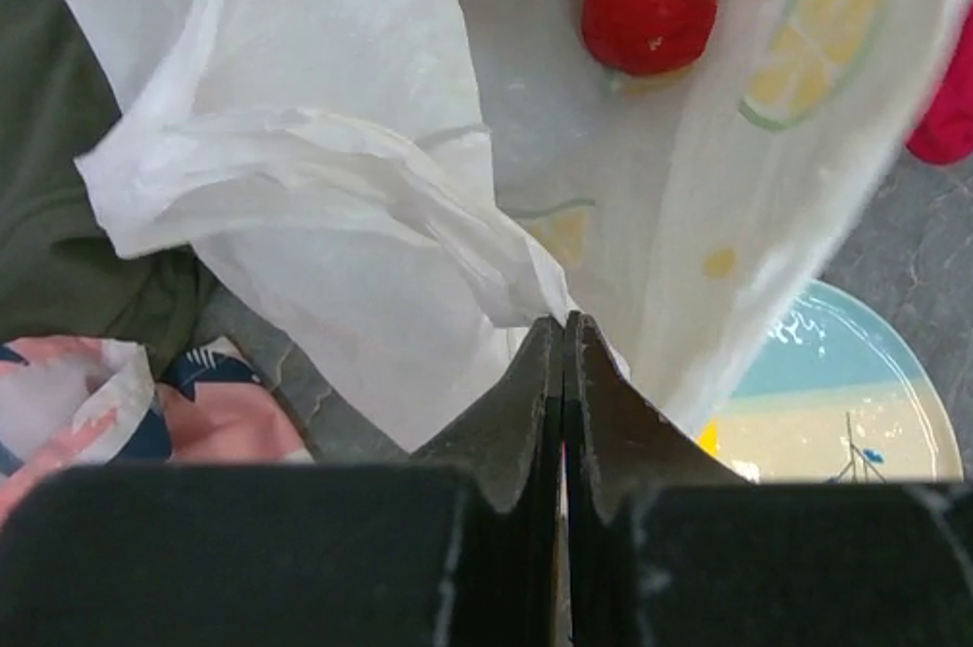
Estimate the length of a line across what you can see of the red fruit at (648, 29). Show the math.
Physical size ≈ 6.3 cm
Endpoints: (582, 13), (705, 44)
Size in the image = √((705 − 582)² + (44 − 13)²) = 127 px
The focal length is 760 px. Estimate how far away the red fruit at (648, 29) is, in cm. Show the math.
Distance from the camera = focal length × physical size / size in the image = 760 × 6.3 / 127 = 37.7 cm
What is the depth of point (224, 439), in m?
0.304
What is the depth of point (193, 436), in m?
0.302
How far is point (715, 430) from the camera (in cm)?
36.3
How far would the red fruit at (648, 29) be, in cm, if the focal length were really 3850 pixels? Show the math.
Distance from the camera = focal length × physical size / size in the image = 3850 × 6.3 / 127 = 191.0 cm
